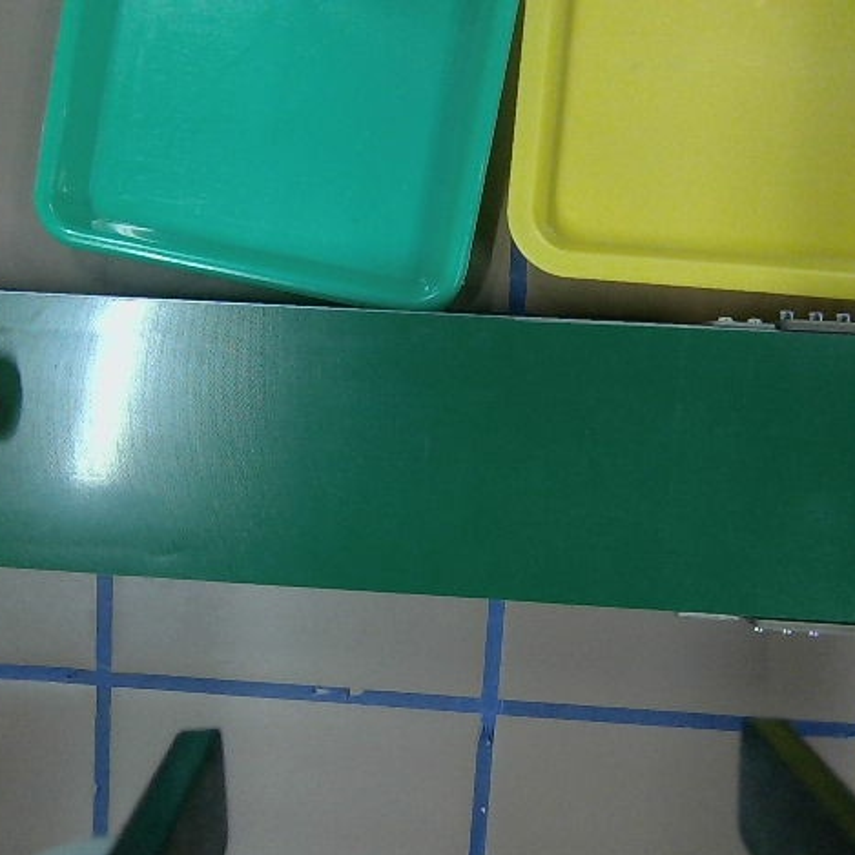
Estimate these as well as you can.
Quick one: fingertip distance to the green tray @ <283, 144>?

about 419 mm

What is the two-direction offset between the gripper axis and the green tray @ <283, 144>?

left: 90 mm, then up: 191 mm

